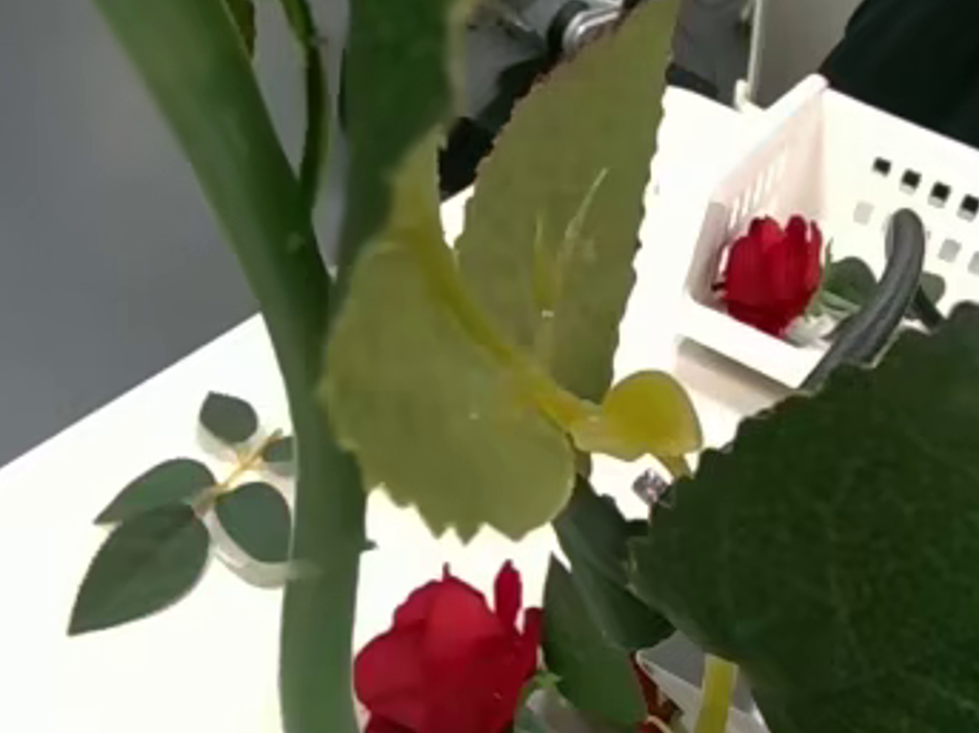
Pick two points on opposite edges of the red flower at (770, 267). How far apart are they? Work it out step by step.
Real size ~ 7.0 cm
Edge pixels: (725, 245), (817, 291)
Apparent size = sqrt((817 - 725)**2 + (291 - 245)**2) = 103 px
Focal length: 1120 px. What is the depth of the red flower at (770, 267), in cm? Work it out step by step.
Depth = focal length * real size / apparent size = 1120 * 7.0 / 103 = 76.1 cm
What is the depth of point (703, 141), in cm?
103.8
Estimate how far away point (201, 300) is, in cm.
188.5
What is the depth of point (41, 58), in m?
2.448
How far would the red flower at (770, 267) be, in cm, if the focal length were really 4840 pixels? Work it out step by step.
Depth = focal length * real size / apparent size = 4840 * 7.0 / 103 = 328.9 cm
